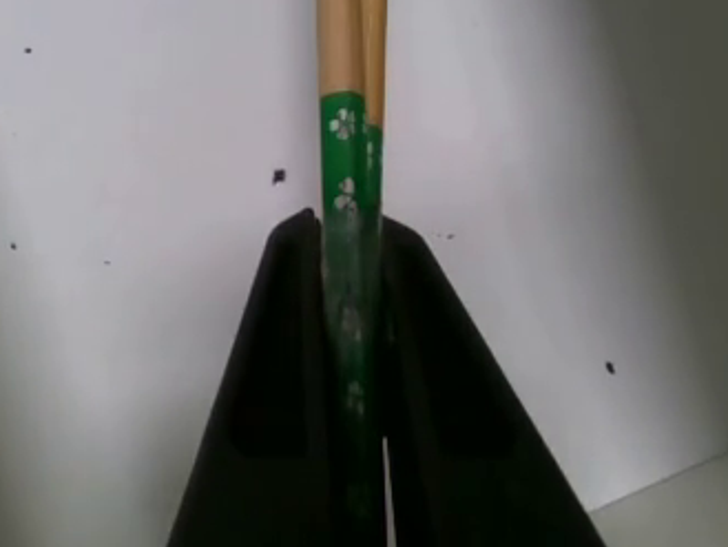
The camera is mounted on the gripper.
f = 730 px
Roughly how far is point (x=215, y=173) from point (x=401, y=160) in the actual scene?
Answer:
approximately 0.054 metres
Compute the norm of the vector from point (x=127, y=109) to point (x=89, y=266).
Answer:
approximately 0.044 metres
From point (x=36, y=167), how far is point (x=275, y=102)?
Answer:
approximately 0.067 metres
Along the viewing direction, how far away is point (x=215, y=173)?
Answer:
approximately 0.195 metres
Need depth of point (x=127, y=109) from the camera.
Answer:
approximately 0.190 metres
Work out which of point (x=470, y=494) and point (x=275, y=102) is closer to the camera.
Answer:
point (x=470, y=494)
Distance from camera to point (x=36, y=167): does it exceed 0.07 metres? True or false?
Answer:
true
